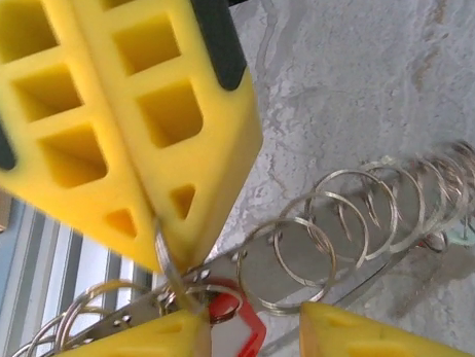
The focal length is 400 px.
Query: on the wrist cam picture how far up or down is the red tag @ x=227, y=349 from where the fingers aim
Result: 0.4 inches down
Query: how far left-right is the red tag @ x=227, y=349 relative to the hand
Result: 0.3 inches to the left
